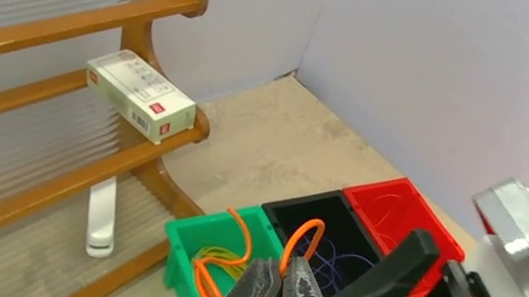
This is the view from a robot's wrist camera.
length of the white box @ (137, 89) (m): 0.12
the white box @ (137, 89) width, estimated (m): 0.06
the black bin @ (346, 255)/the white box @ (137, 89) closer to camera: white box
